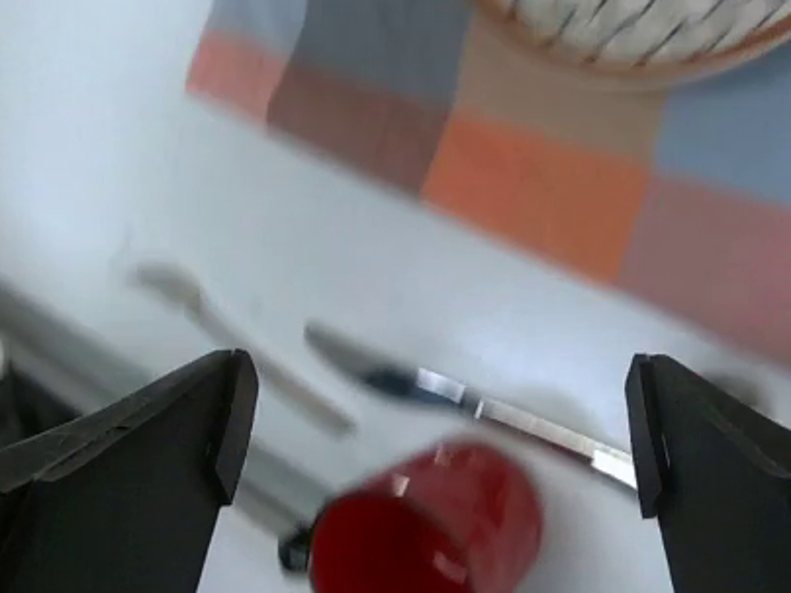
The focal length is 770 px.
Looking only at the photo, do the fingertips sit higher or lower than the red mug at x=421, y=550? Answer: Higher.
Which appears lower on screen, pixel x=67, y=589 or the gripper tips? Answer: Pixel x=67, y=589.
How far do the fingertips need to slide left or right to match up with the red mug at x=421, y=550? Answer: Left: 1.8 centimetres.
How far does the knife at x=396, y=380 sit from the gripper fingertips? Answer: Approximately 27.5 centimetres.
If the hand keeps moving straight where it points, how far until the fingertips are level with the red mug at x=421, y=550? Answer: Approximately 6.4 centimetres.
